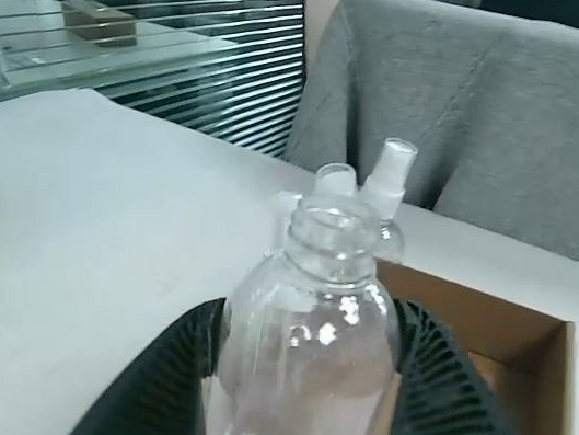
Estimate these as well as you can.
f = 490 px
Let me know the depth of the uncapped bottle seen at (308, 334). approx. 0.110 m
Determine whether pixel (421, 367) or pixel (489, 29) is closer to the camera. pixel (421, 367)
Which sits in front relative to the camera, pixel (217, 228) or pixel (326, 117)? pixel (217, 228)
